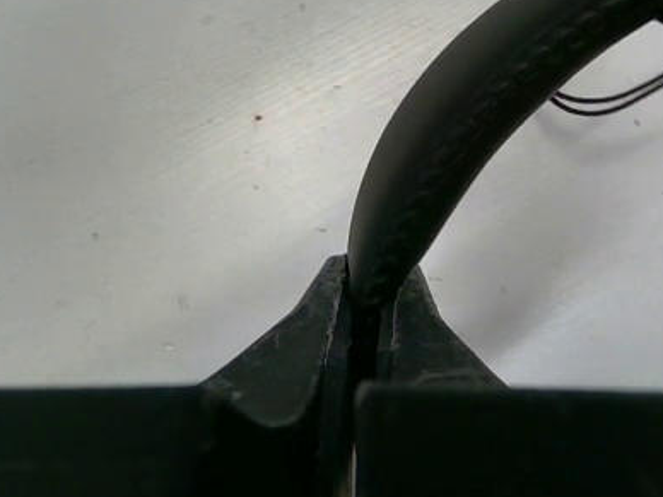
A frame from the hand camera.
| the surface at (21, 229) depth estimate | 11 in |
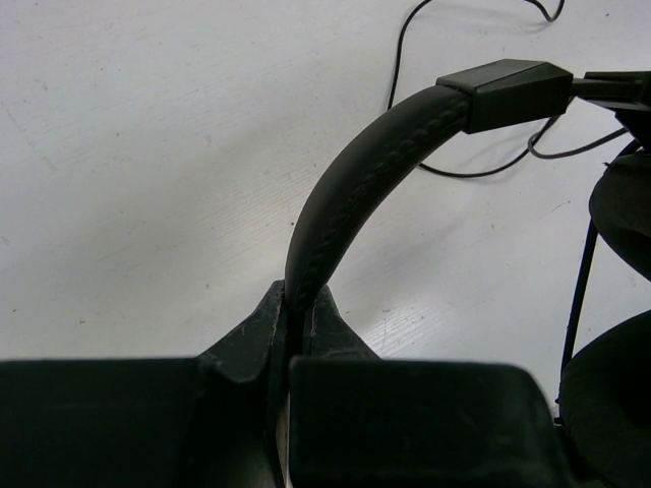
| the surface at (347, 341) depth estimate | 4 in |
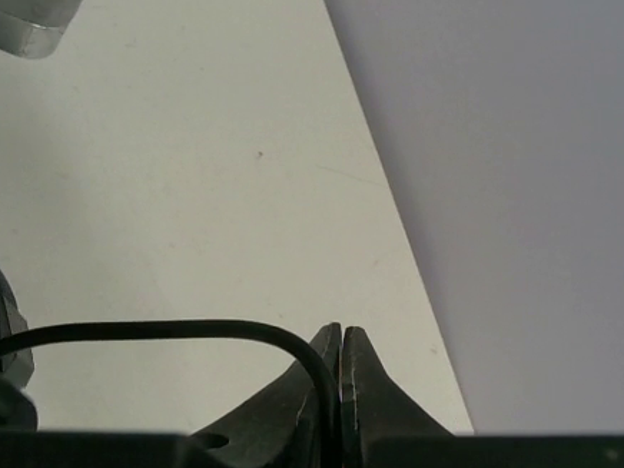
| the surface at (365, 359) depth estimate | 4 in |
